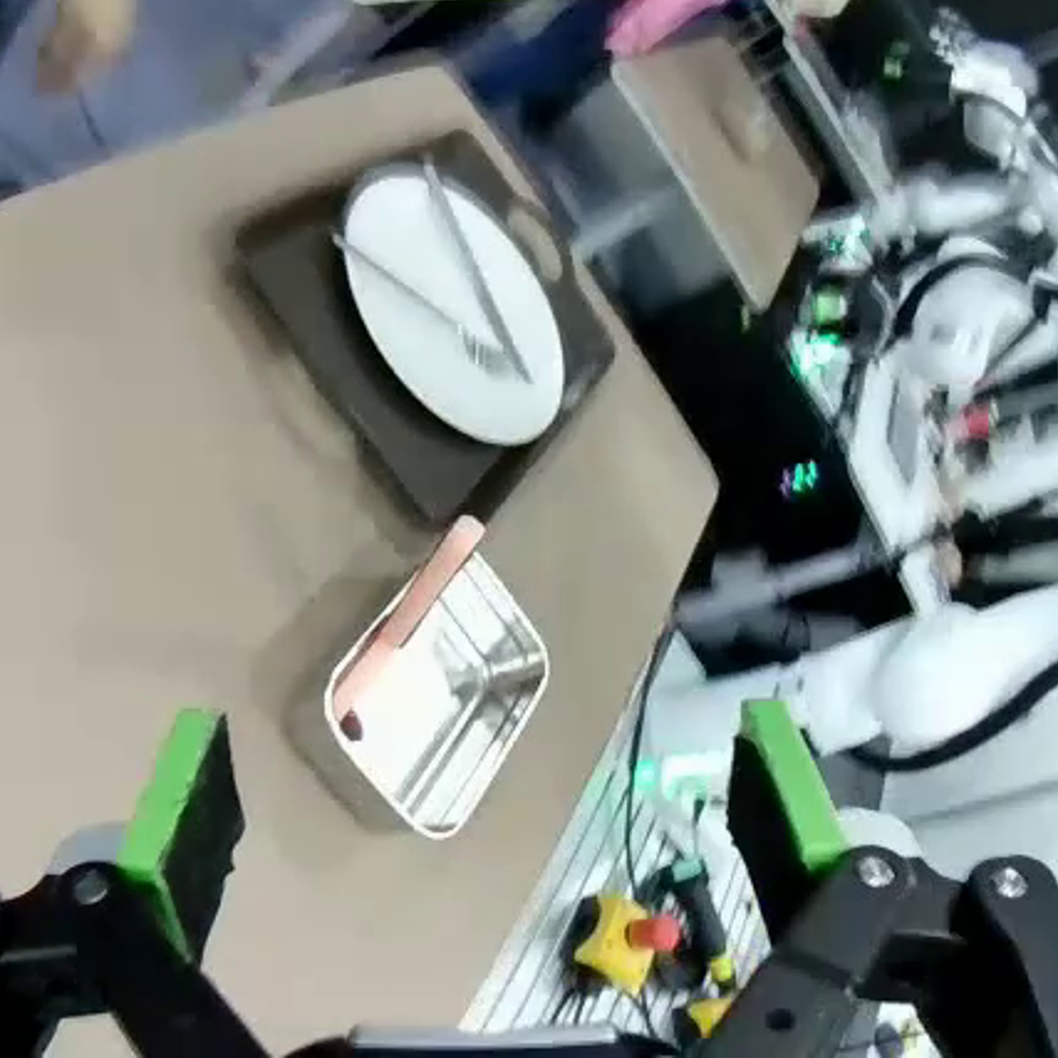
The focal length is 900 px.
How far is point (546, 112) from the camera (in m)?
1.975
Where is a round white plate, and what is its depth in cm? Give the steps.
Location: (392, 226)
Endpoints: (384, 168), (521, 441)
Size in the image = sqrt((521 - 384)**2 + (441 - 168)**2) = 305 px
Physical size ~ 26.6 cm
Depth = focal length * physical size / size in the image = 900 * 26.6 / 305 = 78.5 cm
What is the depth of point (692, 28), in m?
2.297
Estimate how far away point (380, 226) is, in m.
0.729
